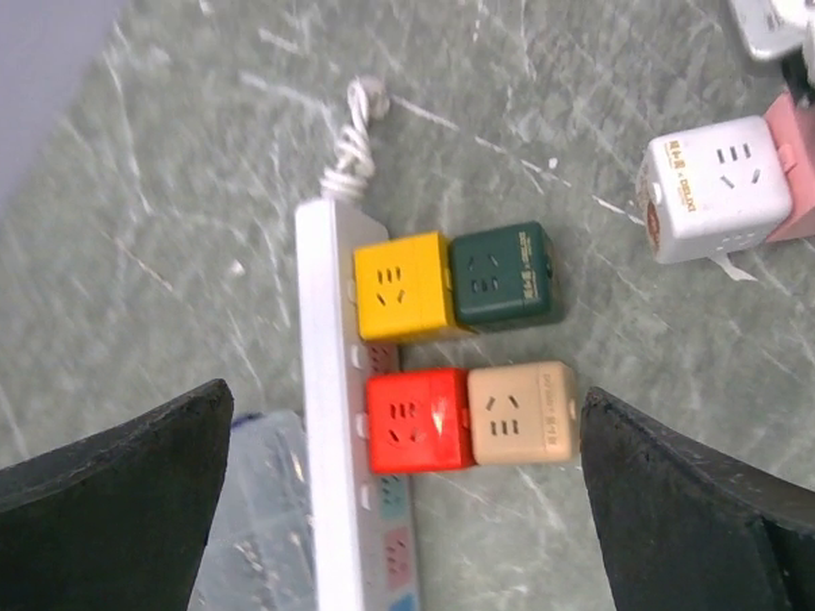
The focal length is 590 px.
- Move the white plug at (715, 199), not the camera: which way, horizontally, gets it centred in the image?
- Left.
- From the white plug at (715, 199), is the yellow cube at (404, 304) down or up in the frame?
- Down.
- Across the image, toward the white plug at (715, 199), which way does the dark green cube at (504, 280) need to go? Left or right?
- Right.
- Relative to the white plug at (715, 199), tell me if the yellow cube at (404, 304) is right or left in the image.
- Left.
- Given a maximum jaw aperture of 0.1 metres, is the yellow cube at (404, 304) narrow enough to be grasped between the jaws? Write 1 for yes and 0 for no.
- 1
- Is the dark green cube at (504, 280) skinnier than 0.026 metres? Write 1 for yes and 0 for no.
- 0
